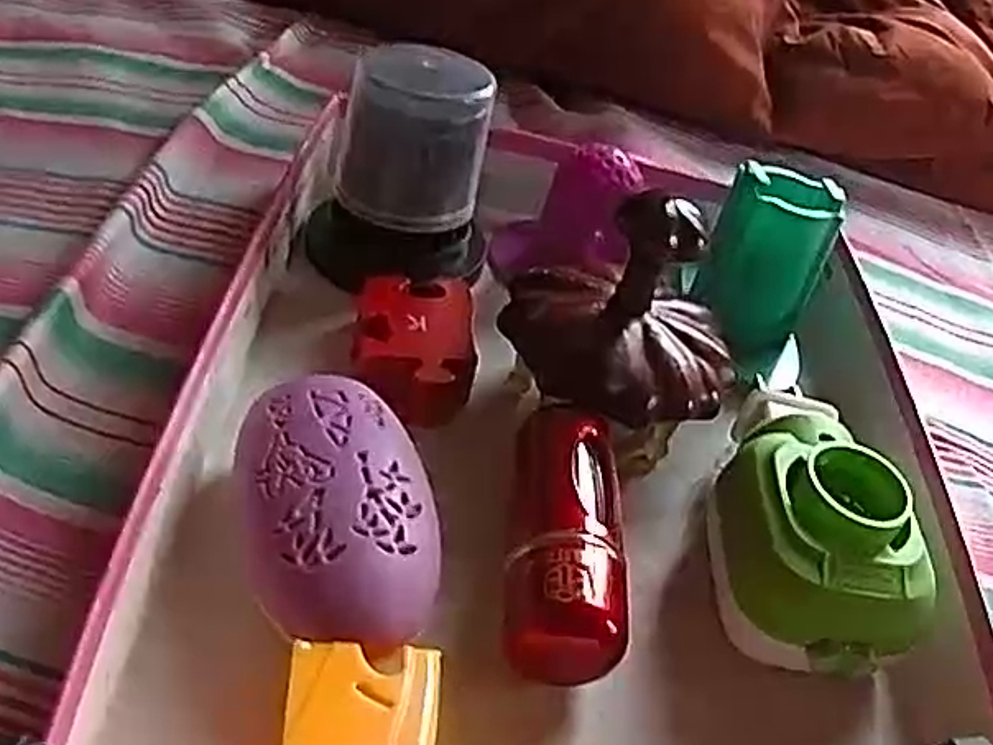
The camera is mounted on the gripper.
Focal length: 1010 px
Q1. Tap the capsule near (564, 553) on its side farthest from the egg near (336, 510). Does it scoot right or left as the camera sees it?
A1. Left.

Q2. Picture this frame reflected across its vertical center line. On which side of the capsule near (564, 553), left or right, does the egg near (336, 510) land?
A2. Right.

